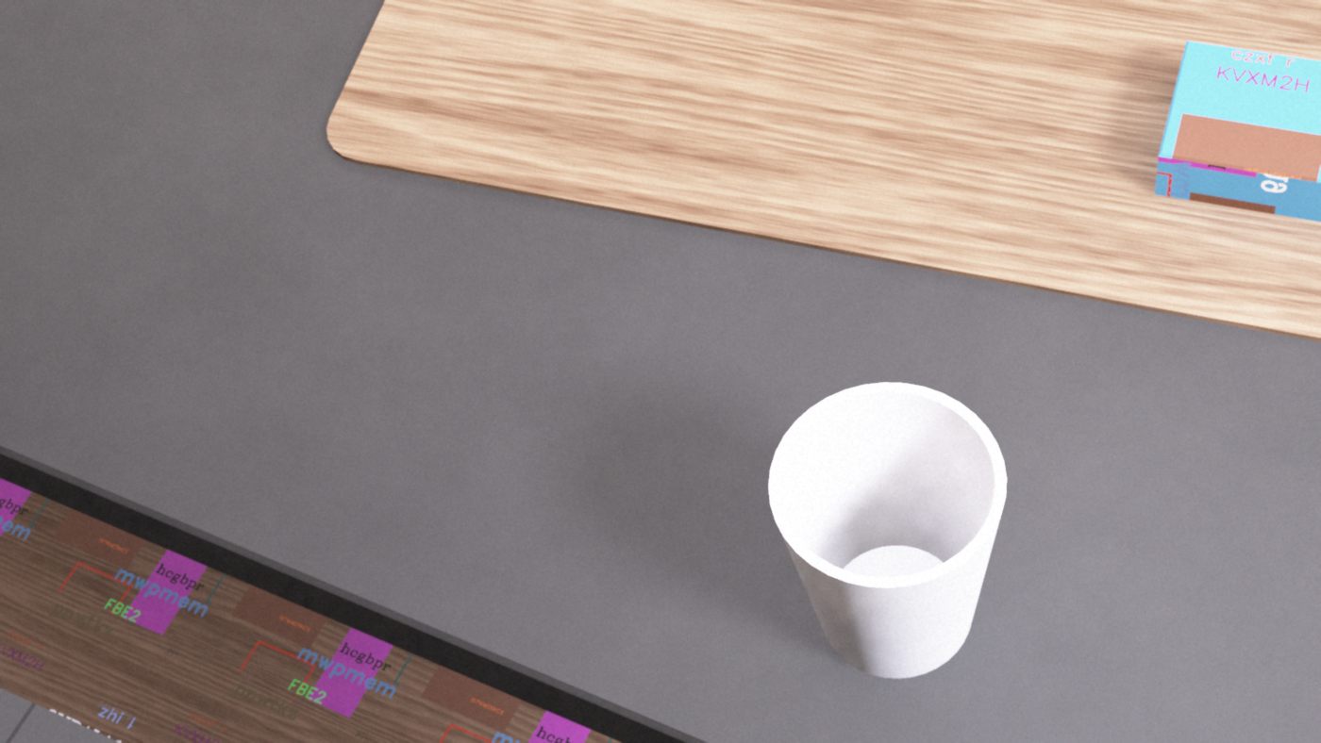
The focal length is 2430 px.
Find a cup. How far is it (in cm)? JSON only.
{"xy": [890, 519], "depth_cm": 75.9}
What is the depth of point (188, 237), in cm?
87.6
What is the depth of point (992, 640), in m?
0.753
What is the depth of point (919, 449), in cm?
73.0
